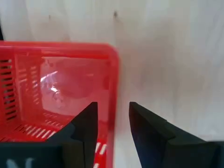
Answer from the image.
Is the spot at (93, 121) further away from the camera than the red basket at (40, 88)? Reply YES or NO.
NO
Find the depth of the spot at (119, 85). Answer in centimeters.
14.9 centimeters
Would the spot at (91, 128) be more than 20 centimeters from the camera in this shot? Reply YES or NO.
NO
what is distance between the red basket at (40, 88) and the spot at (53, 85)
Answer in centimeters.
1.8 centimeters
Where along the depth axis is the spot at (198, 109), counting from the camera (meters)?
0.134 meters
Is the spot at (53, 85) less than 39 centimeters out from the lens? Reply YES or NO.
YES
